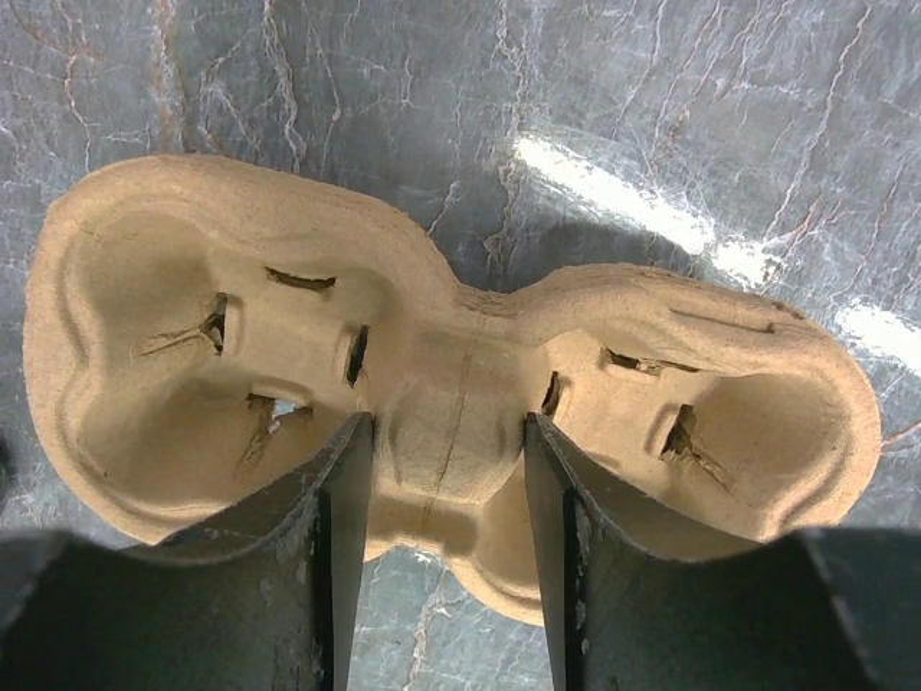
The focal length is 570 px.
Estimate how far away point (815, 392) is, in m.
0.139
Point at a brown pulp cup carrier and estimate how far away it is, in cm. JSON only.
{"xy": [206, 291], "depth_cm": 16.3}
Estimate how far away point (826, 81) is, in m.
0.169
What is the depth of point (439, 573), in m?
0.241
